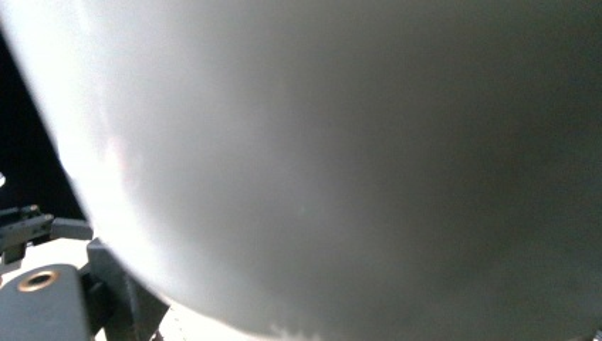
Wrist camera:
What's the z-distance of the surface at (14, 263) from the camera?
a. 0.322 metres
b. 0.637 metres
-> a.
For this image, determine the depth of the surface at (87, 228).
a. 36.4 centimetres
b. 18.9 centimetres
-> a.
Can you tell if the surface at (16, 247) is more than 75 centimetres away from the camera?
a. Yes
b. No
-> b.
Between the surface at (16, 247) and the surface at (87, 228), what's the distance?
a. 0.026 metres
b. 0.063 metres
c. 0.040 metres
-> b.
